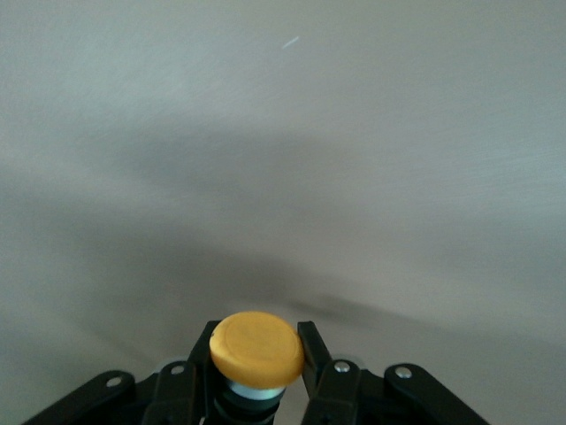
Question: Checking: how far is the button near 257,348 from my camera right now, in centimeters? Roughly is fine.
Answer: About 13 cm

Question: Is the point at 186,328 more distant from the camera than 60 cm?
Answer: Nope

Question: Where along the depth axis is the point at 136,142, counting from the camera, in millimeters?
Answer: About 217 mm

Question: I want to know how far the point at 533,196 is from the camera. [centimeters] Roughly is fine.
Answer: About 18 cm

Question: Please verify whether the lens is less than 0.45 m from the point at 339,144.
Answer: Yep

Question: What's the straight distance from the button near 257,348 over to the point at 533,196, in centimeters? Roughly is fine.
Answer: About 17 cm

